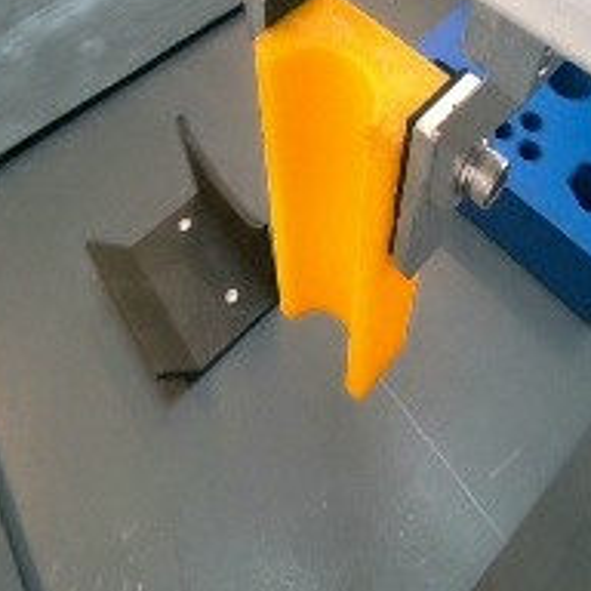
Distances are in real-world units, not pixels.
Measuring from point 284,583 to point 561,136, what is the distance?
0.33m

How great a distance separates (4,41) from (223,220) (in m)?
0.28

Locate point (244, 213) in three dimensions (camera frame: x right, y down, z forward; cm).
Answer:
(-3.7, -4.6, 35.9)

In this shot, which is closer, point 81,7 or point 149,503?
point 149,503

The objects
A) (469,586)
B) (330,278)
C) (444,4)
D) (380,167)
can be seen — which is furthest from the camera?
(444,4)

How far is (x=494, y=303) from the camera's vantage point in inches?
14.83

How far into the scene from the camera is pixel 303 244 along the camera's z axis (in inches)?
6.79

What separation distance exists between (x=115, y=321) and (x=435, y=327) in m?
0.26

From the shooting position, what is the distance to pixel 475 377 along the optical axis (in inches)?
13.89

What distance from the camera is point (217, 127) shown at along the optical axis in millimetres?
492

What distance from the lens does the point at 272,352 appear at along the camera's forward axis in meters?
0.38

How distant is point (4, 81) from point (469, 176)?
0.53 m

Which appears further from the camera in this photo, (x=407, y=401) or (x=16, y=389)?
(x=16, y=389)

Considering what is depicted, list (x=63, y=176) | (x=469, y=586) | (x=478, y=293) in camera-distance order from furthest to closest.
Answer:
1. (x=63, y=176)
2. (x=478, y=293)
3. (x=469, y=586)

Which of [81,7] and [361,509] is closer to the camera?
[361,509]

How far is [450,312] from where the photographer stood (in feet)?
1.24

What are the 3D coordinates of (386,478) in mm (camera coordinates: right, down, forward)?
(62, 94, 329)

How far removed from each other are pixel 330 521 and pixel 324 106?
240 millimetres

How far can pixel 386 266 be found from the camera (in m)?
0.14

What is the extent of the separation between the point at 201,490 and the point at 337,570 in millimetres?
101

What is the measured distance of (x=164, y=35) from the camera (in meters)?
0.54

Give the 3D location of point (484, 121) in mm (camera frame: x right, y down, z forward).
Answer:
(41, -28, 101)

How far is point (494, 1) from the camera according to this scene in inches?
2.77
